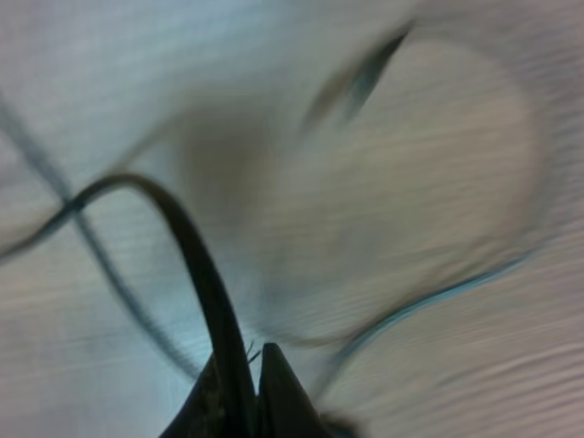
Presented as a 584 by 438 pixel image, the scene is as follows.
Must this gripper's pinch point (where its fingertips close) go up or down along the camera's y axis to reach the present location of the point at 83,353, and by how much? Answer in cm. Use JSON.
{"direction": "down", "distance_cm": 4.1}

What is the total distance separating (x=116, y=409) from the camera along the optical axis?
0.225 m

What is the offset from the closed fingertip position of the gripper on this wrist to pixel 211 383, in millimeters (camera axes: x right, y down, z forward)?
(-6, -4, -23)

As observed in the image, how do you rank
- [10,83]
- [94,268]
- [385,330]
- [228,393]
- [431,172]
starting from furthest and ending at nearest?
[385,330]
[431,172]
[94,268]
[10,83]
[228,393]

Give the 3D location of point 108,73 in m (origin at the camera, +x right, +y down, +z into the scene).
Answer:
(-0.084, -0.067, 0.173)

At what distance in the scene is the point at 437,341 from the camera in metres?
0.256

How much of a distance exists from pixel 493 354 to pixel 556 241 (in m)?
0.082

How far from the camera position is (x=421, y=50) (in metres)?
0.200

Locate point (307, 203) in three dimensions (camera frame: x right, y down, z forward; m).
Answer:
(0.008, -0.008, 0.211)

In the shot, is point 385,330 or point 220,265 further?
point 385,330

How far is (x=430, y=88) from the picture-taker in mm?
207

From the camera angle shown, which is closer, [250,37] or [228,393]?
[228,393]

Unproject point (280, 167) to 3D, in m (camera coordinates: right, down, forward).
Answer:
(-0.006, -0.026, 0.202)

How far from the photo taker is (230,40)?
18.0 cm

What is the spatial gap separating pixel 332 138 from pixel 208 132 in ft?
0.206

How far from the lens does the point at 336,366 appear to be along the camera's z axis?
247 mm

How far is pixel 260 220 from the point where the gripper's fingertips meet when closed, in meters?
0.119

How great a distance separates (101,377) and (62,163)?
12.4cm

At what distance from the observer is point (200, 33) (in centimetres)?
17.7

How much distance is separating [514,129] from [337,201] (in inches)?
4.08

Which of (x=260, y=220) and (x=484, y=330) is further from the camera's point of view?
(x=484, y=330)

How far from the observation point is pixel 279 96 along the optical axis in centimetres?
19.2

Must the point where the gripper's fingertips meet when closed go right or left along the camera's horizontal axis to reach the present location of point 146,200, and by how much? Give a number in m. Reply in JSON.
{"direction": "left", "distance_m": 0.065}

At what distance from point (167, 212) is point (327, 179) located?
8.5cm

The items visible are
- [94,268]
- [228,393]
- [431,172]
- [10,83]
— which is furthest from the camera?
[431,172]

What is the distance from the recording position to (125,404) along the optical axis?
0.739 feet

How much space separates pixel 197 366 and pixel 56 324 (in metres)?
0.082
